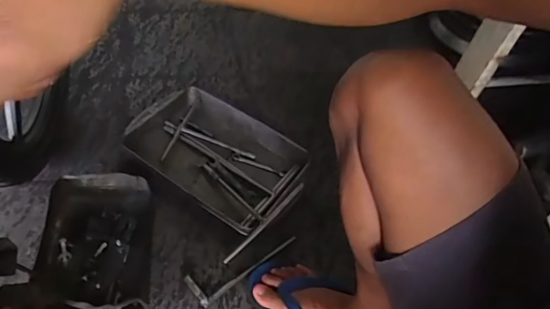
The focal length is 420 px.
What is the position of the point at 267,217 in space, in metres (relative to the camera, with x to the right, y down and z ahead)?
(-0.014, 0.110, 0.725)

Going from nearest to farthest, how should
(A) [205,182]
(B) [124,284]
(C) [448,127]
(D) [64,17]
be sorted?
(D) [64,17]
(C) [448,127]
(B) [124,284]
(A) [205,182]

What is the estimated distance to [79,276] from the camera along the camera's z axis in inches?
25.49

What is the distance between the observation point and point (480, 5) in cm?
28.3

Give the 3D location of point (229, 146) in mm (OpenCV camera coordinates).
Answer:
(-98, -16, 865)

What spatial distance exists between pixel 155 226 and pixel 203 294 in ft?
0.50

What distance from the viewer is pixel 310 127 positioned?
1022 mm

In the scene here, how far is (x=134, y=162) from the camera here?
77.6cm

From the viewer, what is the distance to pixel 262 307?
66.5 centimetres

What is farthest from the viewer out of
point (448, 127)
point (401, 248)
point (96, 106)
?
point (96, 106)

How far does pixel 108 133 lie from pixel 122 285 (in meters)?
0.36

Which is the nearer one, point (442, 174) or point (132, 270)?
point (442, 174)

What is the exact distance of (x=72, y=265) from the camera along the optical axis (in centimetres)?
65.3

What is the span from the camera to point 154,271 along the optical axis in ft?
2.23

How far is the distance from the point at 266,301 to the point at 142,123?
0.42 metres

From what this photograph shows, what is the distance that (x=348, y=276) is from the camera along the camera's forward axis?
752 mm

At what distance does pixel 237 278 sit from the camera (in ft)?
2.27

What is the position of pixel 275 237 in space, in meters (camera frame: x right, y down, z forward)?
(-0.002, 0.150, 0.758)

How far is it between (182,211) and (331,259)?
278mm

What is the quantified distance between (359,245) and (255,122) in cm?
43.9

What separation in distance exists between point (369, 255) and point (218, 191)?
0.38m

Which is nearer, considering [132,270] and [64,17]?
[64,17]

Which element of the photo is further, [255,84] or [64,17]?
[255,84]
